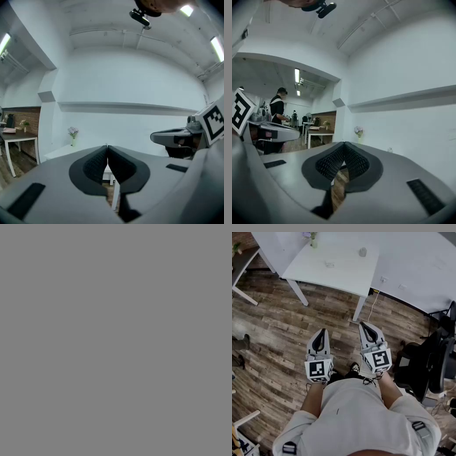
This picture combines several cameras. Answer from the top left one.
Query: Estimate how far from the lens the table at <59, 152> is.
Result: 57.9 cm.
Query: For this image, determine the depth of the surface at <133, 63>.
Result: 119.5 cm.
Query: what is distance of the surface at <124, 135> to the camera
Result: 107.5 cm.
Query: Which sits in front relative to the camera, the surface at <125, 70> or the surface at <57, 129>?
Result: The surface at <57, 129>.
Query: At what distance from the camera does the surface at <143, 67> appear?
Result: 119.0 cm.
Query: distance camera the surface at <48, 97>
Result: 85.1 cm.
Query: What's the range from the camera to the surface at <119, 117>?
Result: 112.7 cm.
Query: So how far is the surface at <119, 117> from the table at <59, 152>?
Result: 99.9 cm.
